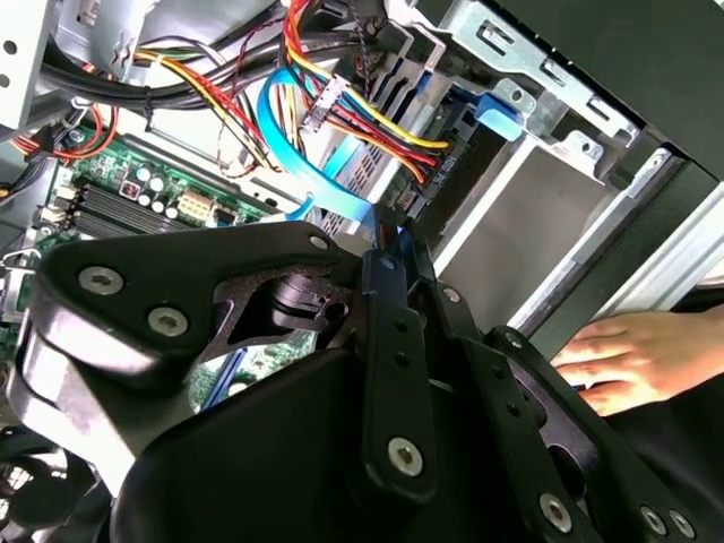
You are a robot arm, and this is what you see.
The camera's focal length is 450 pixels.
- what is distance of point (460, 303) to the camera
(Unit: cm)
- The depth is 12.6 centimetres.
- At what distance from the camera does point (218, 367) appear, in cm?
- I'd estimate 37.8 centimetres.
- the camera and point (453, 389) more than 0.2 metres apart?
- no
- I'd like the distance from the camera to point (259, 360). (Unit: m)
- Close to 0.379 metres.
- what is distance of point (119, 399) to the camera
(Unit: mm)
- 68 millimetres.
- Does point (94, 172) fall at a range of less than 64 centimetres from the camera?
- yes
